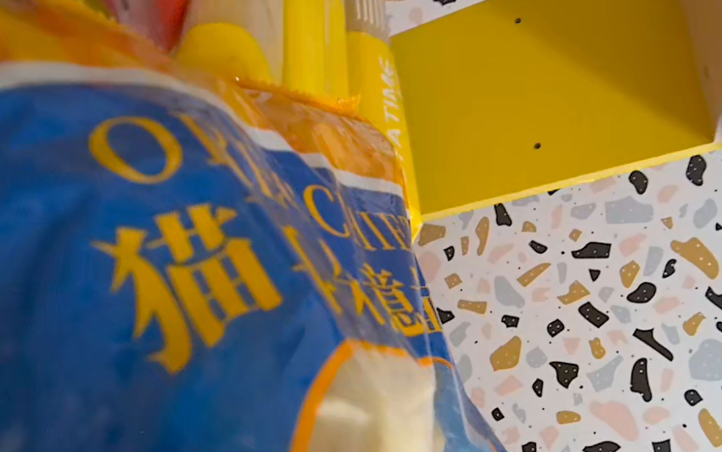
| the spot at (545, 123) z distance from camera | 50.6 centimetres. |
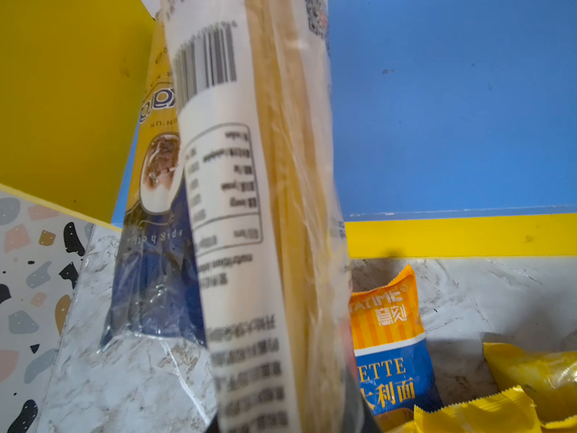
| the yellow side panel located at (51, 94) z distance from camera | 16.6 centimetres. |
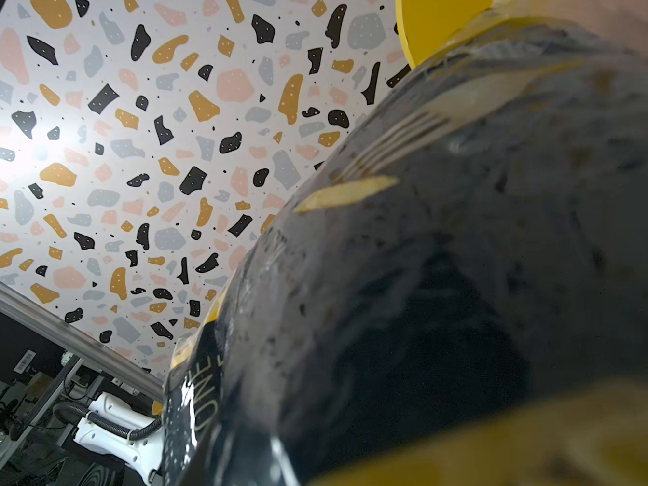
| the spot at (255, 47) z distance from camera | 51.7 centimetres. |
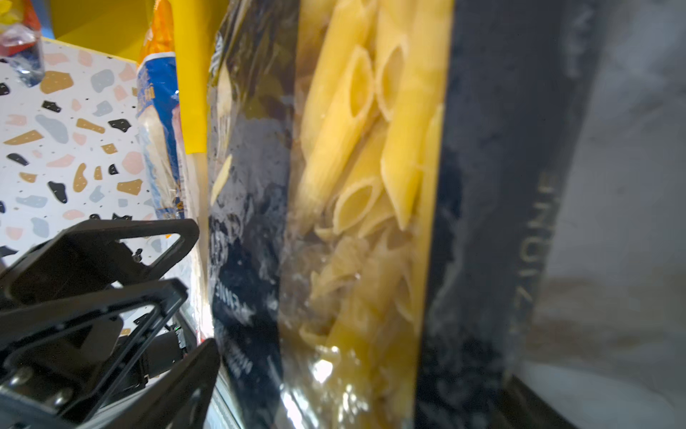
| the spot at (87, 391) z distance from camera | 12.3 centimetres. |
